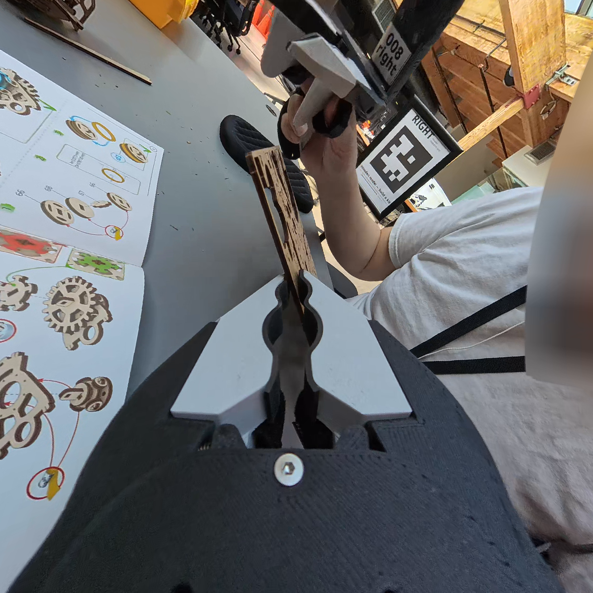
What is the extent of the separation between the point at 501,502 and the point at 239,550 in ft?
0.164

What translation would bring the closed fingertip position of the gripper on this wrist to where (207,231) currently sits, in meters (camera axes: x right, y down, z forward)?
(-0.084, -0.047, 0.084)

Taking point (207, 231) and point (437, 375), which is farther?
point (437, 375)

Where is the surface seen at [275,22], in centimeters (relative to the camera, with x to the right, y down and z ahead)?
(-1.6, -21.8, 19.8)

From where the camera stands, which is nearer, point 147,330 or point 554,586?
point 554,586

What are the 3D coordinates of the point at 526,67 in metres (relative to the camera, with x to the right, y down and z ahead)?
(3.334, -3.321, 3.603)

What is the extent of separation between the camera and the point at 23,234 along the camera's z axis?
12.8 centimetres

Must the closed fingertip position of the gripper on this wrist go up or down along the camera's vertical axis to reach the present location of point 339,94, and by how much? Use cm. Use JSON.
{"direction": "up", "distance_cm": 14.5}

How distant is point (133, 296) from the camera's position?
0.463 ft

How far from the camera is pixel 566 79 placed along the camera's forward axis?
11.958ft

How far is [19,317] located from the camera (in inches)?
4.07

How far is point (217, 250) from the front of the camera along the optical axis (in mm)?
234

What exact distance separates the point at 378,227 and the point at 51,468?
0.469 metres

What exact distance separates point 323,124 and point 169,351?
0.235 metres

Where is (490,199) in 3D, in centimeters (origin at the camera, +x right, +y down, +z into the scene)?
(25.8, -13.0, 33.2)

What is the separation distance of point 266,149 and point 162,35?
0.454 metres

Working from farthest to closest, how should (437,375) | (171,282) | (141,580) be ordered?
(437,375), (171,282), (141,580)

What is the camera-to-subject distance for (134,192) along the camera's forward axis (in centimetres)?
19.6

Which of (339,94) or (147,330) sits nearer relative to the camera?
(147,330)

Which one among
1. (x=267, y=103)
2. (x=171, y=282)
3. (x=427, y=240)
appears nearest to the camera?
(x=171, y=282)

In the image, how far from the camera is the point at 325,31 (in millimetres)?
213

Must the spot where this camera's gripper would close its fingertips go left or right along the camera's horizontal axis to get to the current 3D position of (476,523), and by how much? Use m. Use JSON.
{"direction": "right", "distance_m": 0.032}

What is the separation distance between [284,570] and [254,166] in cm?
12.5

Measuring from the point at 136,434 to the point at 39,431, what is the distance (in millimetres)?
73

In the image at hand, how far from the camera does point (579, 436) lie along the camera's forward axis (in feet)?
0.684

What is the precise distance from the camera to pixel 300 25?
202 millimetres

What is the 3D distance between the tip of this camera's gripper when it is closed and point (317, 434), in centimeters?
13.3
